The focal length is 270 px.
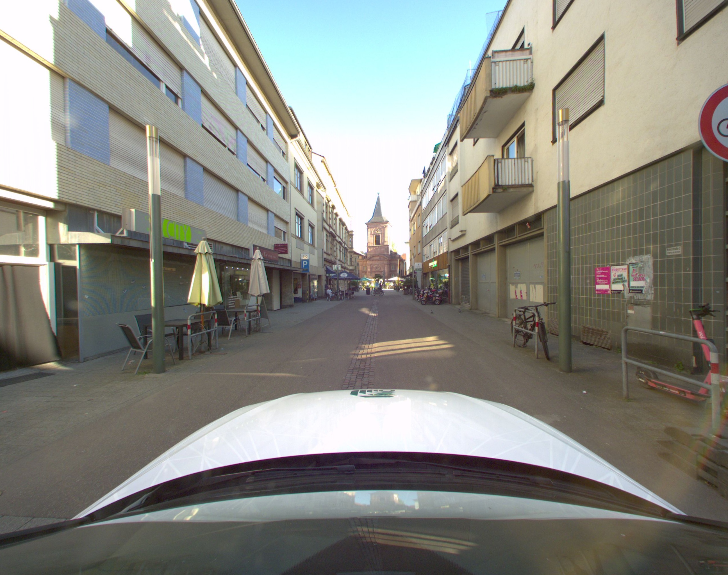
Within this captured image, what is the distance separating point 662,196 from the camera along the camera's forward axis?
4.81m

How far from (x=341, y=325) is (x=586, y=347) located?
7524 mm

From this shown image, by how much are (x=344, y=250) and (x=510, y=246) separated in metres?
40.4

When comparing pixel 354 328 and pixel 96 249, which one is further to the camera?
pixel 354 328

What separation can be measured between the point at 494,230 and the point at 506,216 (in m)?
1.21

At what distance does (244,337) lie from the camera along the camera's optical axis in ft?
26.7

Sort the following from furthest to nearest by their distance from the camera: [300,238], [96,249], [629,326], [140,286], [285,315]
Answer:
[300,238], [285,315], [140,286], [96,249], [629,326]

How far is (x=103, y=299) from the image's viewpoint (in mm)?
6129

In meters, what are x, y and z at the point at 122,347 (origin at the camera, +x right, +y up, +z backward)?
(-5.96, -1.46, -6.58)

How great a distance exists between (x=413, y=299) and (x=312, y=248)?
1079cm

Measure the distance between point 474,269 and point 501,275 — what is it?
3588mm

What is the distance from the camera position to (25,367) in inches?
200

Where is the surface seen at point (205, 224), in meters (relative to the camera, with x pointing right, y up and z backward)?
(-5.90, 2.19, -9.81)

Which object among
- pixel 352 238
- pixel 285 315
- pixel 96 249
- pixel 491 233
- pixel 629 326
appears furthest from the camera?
pixel 352 238

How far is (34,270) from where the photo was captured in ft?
17.8

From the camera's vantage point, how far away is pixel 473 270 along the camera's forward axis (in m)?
15.3

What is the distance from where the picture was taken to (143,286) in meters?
7.27

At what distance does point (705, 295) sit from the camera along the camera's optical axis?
4.34 m

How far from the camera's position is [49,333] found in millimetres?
5400

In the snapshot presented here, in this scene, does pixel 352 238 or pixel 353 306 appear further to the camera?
pixel 352 238

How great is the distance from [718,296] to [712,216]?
125 cm

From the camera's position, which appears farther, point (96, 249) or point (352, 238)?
point (352, 238)

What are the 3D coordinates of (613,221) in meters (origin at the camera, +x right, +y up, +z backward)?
(5.25, 1.37, -5.84)
